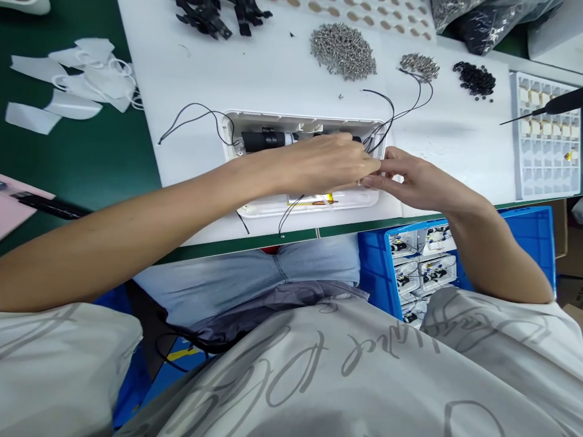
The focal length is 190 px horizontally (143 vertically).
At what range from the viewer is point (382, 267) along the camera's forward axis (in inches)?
20.19

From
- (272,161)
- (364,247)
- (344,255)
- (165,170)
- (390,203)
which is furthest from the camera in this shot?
(364,247)

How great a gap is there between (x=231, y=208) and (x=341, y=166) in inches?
4.27

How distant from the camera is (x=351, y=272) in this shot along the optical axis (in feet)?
1.591

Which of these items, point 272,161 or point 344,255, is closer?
point 272,161

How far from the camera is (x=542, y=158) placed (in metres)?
0.387

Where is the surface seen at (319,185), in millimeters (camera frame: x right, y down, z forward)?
(28, -42, 181)

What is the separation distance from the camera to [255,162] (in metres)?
0.171

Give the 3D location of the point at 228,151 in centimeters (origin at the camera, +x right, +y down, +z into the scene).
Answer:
(-5.9, -8.6, 19.0)

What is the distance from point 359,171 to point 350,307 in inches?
10.42

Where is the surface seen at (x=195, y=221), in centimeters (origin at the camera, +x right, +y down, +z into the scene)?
(-7.8, 0.3, 16.8)

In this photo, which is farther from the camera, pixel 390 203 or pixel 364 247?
pixel 364 247

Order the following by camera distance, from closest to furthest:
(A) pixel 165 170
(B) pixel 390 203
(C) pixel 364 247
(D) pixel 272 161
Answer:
(D) pixel 272 161, (A) pixel 165 170, (B) pixel 390 203, (C) pixel 364 247

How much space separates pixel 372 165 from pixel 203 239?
0.213m

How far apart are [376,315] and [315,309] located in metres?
0.090

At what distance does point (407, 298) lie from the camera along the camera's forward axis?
651 millimetres

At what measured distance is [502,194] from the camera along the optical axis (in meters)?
0.348

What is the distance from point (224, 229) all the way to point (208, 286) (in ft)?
0.821

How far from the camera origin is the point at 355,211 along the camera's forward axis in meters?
0.260

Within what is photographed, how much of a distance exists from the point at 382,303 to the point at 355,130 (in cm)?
62.7

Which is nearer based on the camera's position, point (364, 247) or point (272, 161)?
point (272, 161)

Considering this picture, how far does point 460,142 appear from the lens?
304 millimetres

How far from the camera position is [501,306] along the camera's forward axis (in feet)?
0.693
